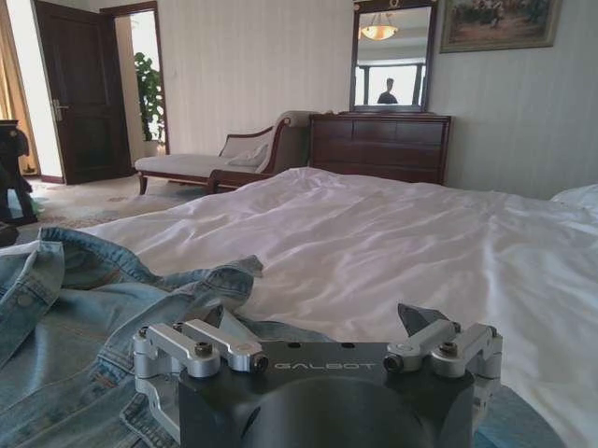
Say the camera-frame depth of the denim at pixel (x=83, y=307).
0.50 meters
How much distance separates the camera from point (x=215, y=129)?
4.17 meters
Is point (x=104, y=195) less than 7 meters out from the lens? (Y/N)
Y
